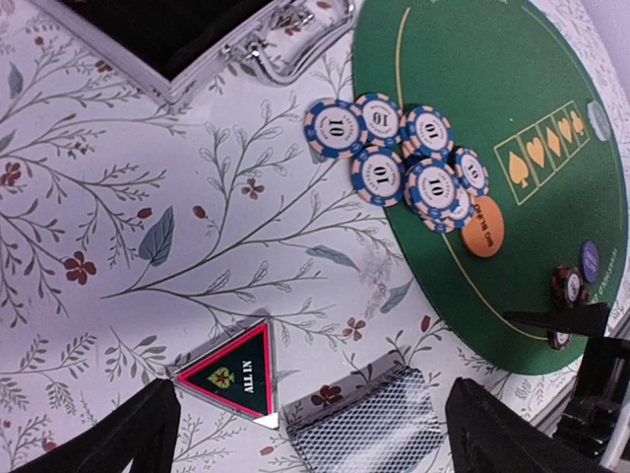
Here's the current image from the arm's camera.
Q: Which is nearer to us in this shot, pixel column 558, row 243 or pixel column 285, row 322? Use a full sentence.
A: Of pixel column 558, row 243 and pixel column 285, row 322, the shallower in depth is pixel column 285, row 322.
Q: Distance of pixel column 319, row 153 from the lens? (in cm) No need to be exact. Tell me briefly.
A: The depth of pixel column 319, row 153 is 20 cm.
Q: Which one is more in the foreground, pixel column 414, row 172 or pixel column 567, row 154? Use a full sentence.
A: Looking at pixel column 414, row 172 and pixel column 567, row 154, the camera sits closer to pixel column 414, row 172.
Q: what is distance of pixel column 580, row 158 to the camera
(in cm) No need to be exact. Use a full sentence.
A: The z-distance from the camera to pixel column 580, row 158 is 31 cm.
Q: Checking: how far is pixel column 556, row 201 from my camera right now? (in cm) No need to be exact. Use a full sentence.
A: The camera sees pixel column 556, row 201 at a depth of 28 cm.
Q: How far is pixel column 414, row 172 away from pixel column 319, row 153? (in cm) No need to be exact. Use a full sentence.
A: The distance of pixel column 414, row 172 from pixel column 319, row 153 is about 6 cm.
